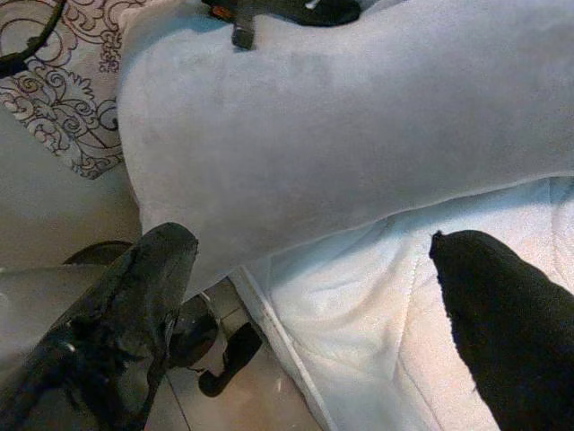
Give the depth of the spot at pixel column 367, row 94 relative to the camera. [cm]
I'd say 19.0 cm.
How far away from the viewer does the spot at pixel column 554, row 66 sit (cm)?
16.9 cm.
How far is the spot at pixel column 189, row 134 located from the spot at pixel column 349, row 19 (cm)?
Looks like 12.8 cm.
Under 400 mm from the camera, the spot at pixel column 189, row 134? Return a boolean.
true
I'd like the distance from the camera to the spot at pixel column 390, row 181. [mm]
About 208 mm.
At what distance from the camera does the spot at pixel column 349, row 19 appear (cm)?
The camera is 23.7 cm from the spot at pixel column 349, row 19.
